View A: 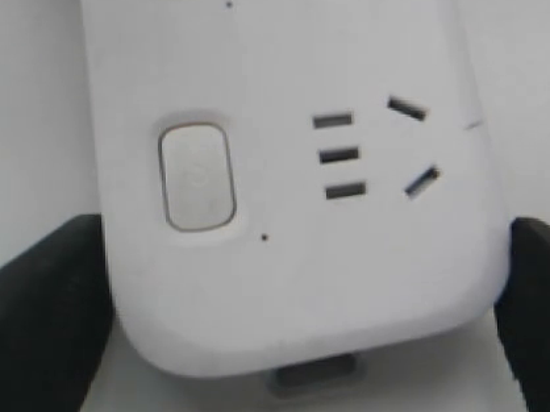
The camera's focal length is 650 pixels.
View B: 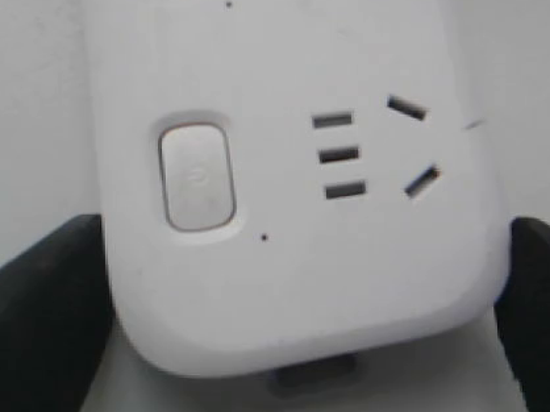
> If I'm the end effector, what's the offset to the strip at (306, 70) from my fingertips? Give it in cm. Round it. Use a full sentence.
The fingertips will meet the strip at (306, 70) after a gripper-frame move of 0cm left, 4cm up and 0cm forward.
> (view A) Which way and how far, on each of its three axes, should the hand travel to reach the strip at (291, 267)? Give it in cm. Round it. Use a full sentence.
In the tool frame, the strip at (291, 267) is offset from the fingertips by 0cm left, 2cm up and 2cm back.
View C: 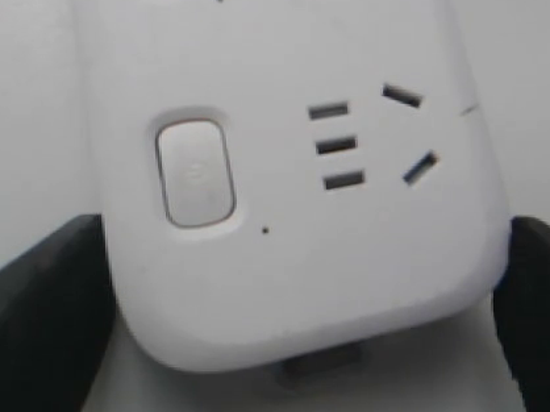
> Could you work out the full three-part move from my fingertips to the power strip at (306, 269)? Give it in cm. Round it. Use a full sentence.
To land the fingertips on the power strip at (306, 269), translate the gripper 0cm left, 2cm up and 2cm back.
